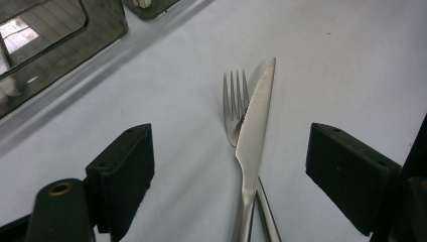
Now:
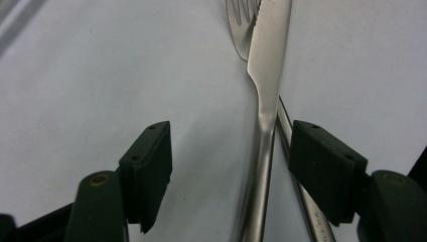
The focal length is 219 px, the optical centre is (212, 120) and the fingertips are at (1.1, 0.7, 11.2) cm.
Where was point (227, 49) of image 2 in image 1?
[221, 138]
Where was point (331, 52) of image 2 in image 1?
[298, 147]
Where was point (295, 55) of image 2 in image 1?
[271, 147]
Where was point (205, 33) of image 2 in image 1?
[206, 124]
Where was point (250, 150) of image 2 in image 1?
[234, 220]
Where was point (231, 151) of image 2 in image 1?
[216, 219]
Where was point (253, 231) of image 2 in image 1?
out of view
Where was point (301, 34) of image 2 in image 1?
[276, 132]
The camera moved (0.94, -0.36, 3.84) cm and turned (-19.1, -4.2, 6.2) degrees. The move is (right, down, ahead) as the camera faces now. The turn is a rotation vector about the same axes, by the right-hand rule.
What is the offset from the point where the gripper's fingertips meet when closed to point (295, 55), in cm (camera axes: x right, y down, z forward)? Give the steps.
In image 1: (271, 147)
Lens distortion: small
Without the rotation = (271, 147) rotated by (19.1, 4.2, -6.2) degrees = (289, 65)
Shift in y = 65 - 55 = 10 px
Pixels from centre = 65 - 120 = -55 px
Depth = (focal length * move down - pixels from centre * move ahead) / shift = (219 * (-0.36) - (-55) * 3.84) / 10 = (-78.84 - (-211.2)) / 10 = 132.36 / 10 = 13.2 cm
Right of the camera = (x - centre x) * depth / focal length = (295 - 212) * 13.2 / 219 = 5.0 cm
Down from the camera = (y - centre y) * depth / focal length = (55 - 120) * 13.2 / 219 = -3.9 cm
Offset = (right, down, depth) - fingertips = (5.0, -3.9, 13.2) - (1.1, 0.7, 11.2) = (3.9, -4.6, 2.0) cm
Between the fingers? no
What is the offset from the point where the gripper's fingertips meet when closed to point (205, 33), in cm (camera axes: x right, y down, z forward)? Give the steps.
In image 1: (206, 124)
Lens distortion: small
Without the rotation = (206, 124) rotated by (19.1, 4.2, -6.2) degrees = (219, 48)
Shift in y = 48 - 33 = 15 px
Pixels from centre = 48 - 120 = -72 px
Depth = (focal length * move down - pixels from centre * move ahead) / shift = (219 * (-0.36) - (-72) * 3.84) / 15 = (-78.84 - (-276.48)) / 15 = 197.64 / 15 = 13.2 cm
Right of the camera = (x - centre x) * depth / focal length = (205 - 212) * 13.2 / 219 = -0.4 cm
Down from the camera = (y - centre y) * depth / focal length = (33 - 120) * 13.2 / 219 = -5.2 cm
Offset = (right, down, depth) - fingertips = (-0.4, -5.2, 13.2) - (1.1, 0.7, 11.2) = (-1.5, -5.9, 2.0) cm
Between the fingers? no
